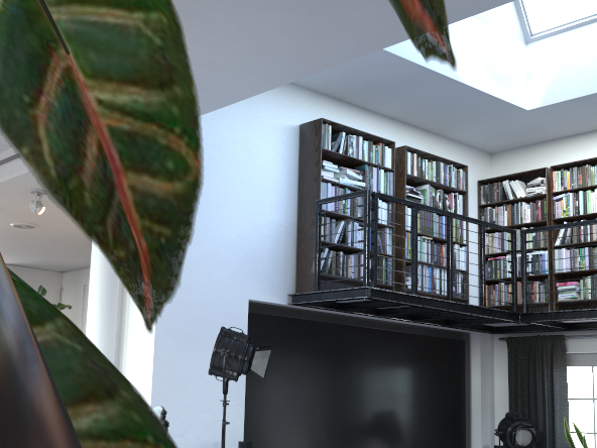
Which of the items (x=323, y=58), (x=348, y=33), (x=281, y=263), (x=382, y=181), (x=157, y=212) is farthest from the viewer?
(x=382, y=181)

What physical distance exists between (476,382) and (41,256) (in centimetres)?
637

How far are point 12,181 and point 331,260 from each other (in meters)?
3.11

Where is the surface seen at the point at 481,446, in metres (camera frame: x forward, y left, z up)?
(9.83, -1.97, -2.40)

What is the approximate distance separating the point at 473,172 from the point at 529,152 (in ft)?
2.11

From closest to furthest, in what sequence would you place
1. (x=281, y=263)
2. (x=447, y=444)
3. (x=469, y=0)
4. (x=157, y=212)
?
(x=157, y=212) → (x=469, y=0) → (x=281, y=263) → (x=447, y=444)

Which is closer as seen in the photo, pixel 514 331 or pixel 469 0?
pixel 469 0

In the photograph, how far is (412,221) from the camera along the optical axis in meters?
8.05

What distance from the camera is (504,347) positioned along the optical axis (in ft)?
33.2

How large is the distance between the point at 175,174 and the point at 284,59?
536 centimetres

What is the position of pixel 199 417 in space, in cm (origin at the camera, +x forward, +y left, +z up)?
(725, 81, -158)

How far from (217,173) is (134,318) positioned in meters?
1.45

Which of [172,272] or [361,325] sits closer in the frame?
[172,272]

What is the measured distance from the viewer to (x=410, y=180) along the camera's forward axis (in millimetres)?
9279

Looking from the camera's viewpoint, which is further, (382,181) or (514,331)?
(514,331)

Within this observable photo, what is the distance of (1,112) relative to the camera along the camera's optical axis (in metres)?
0.91

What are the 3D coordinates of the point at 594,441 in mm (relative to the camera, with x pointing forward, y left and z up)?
(9343, -2989, -2209)

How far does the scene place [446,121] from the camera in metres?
9.55

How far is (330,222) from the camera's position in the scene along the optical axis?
8284 millimetres

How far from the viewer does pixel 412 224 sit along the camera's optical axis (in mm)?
8039

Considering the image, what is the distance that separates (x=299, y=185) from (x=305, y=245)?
59 cm

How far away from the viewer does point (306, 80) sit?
27.7ft

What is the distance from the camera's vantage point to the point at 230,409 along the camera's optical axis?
7.49 m
